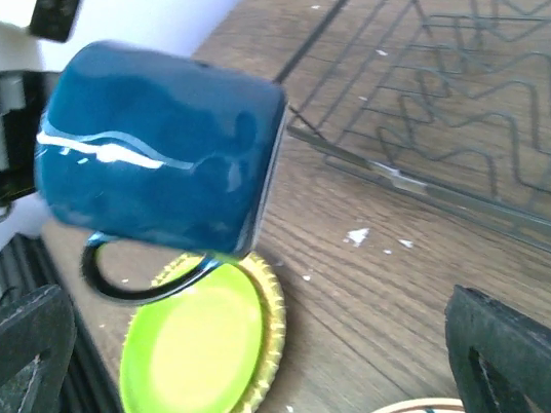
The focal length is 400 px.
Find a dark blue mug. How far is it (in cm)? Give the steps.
Pixel: (158, 145)
Edges: (36, 151), (264, 207)
Apparent size = √((264 − 36)² + (207 − 151)²) = 235 px
True size ≈ 8.7 cm
Distance from the camera = focal length × true size / apparent size = 400 × 8.7 / 235 = 14.8 cm
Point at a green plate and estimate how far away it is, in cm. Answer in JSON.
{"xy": [192, 345], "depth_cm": 36.5}
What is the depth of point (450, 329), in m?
0.09
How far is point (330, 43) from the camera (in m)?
0.54
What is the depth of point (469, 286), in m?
0.28
